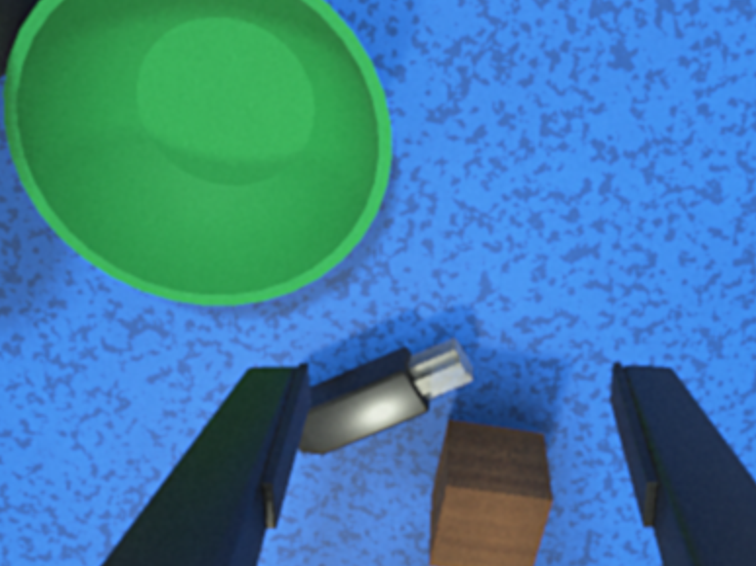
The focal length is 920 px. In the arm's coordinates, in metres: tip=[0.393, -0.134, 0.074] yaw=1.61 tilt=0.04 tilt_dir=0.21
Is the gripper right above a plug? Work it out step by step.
Plug: pixel (379, 395)
Spot straight below the gripper: (457, 125)
Gap right in the picture ≈ -0.023 m
Gap up in the picture ≈ -0.076 m
Picture right, in the arm's axes = (cos(yaw), sin(yaw)) = (cos(1.61), sin(1.61)) = (-0.039, 0.999)
Picture up, in the arm's axes = (-sin(yaw), cos(yaw)) = (-0.999, -0.039)
Move = gap right · picture right + gap up · picture up = -0.023 · (-0.039, 0.999) + (-0.076) · (-0.999, -0.039) = (0.077, -0.020) m
Target = tip + move = (0.393, -0.134) + (0.077, -0.020) = (0.470, -0.154) m
Length of the move = √(0.077² + (-0.020)²) = 0.080 m
Lined up (within 0.02 m)? 0.080 ≥ 0.02, so no
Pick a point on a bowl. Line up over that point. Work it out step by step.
Bowl: pixel (198, 123)
Spot straight below the gripper: (457, 125)
Gap right in the picture ≈ -0.068 m
Gap up in the picture ≈ 0.002 m
Picture right, in the arm's axes = (cos(yaw), sin(yaw)) = (cos(1.61), sin(1.61)) = (-0.039, 0.999)
Picture up, in the arm's axes = (-sin(yaw), cos(yaw)) = (-0.999, -0.039)
Move = gap right · picture right + gap up · picture up = -0.068 · (-0.039, 0.999) + 0.002 · (-0.999, -0.039) = (0.001, -0.068) m
Target = tip + move = (0.393, -0.134) + (0.001, -0.068) = (0.394, -0.202) m
Length of the move = √(0.001² + (-0.068)²) = 0.068 m
Lined up already (within 0.02 m)? 0.068 ≥ 0.02, so no
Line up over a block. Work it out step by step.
Block: pixel (489, 500)
Spot straight below the gripper: (457, 125)
Gap right in the picture ≈ 0.008 m
Gap up in the picture ≈ -0.100 m
Picture right, in the arm's axes = (cos(yaw), sin(yaw)) = (cos(1.61), sin(1.61)) = (-0.039, 0.999)
Picture up, in the arm's axes = (-sin(yaw), cos(yaw)) = (-0.999, -0.039)
Move = gap right · picture right + gap up · picture up = 0.008 · (-0.039, 0.999) + (-0.100) · (-0.999, -0.039) = (0.100, 0.012) m
Target = tip + move = (0.393, -0.134) + (0.100, 0.012) = (0.493, -0.122) m
Length of the move = √(0.100² + 0.012²) = 0.101 m
Lined up already (within 0.02 m)? 0.101 ≥ 0.02, so no
